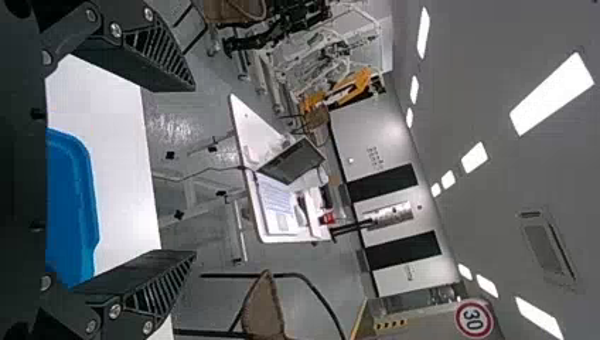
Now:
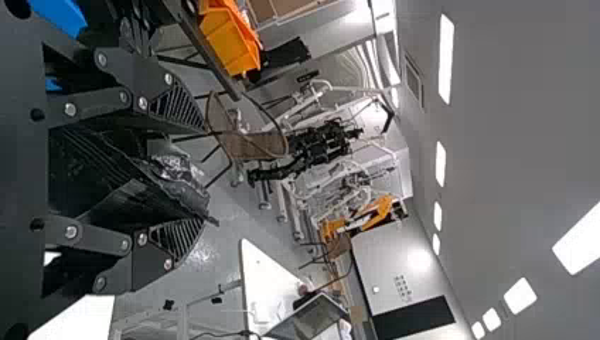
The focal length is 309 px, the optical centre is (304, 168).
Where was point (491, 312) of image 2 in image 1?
[449, 173]
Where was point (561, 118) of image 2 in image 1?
out of view
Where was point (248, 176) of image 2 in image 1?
[224, 45]
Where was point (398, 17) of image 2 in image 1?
out of view
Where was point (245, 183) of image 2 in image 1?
[222, 53]
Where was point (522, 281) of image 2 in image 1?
[479, 145]
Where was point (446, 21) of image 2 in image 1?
out of view
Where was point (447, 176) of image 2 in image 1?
[429, 47]
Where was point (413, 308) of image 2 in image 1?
[383, 174]
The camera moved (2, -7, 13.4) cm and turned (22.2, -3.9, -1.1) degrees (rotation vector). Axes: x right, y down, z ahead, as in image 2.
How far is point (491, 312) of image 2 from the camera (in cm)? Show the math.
Same point in image 1: (449, 173)
Lens distortion: small
Without the rotation = (449, 173) rotated by (-22.2, 3.9, 1.1) degrees = (489, 306)
Shift in y = 306 − 312 = -6 px, too small to triangulate
Depth by eye ≈ 588.6 cm
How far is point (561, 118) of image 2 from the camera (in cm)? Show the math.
Same point in image 1: out of view, so can't triangulate
Depth by eye ≈ 238.5 cm
